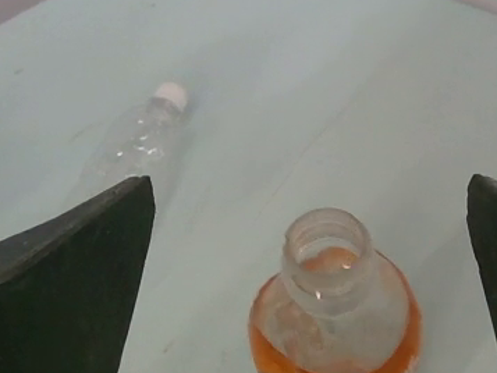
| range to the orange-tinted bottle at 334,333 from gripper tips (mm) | 61 |
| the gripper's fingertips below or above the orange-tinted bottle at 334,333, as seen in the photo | above |
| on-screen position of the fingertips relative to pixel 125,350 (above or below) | above |
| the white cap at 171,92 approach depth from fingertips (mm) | 247 |
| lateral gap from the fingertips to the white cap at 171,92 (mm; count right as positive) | -123 |
